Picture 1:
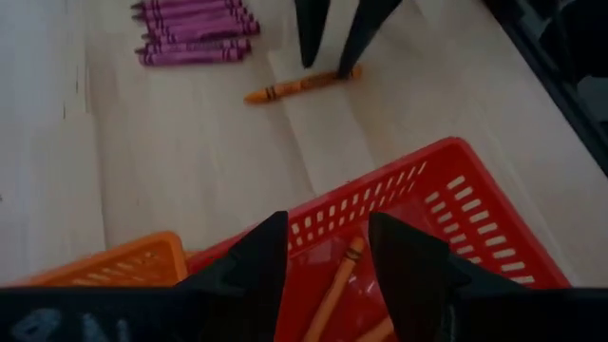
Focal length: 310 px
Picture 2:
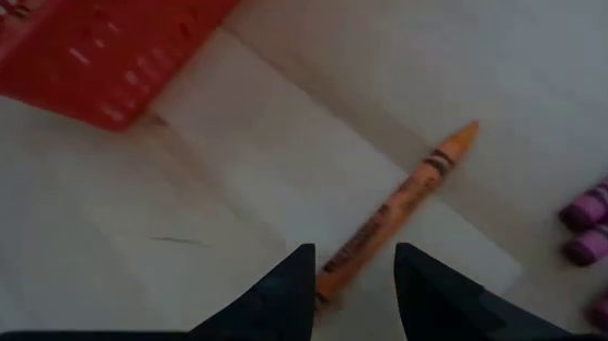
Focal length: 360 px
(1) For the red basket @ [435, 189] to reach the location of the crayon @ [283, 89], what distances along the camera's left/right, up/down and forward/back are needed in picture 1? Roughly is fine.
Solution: 0.10 metres left, 0.07 metres up, 0.05 metres forward
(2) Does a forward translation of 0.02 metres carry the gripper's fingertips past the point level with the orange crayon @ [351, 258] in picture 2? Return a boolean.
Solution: true
